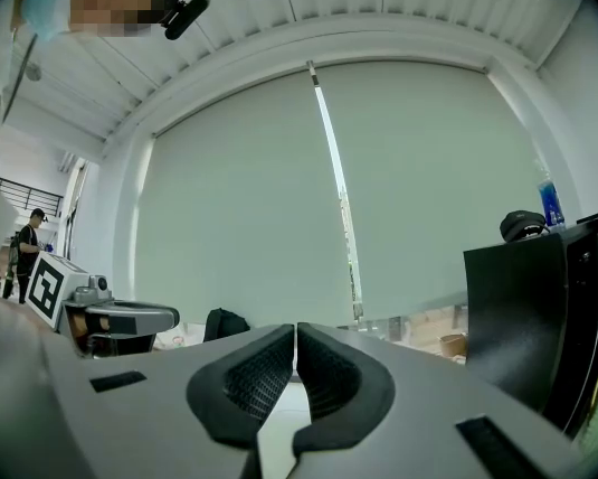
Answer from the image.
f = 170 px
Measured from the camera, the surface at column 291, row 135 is 37 inches away.
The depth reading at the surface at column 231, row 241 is 36 inches.
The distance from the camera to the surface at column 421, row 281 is 26 inches.
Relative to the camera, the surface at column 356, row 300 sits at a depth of 30 inches.
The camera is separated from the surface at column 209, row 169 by 40 inches.
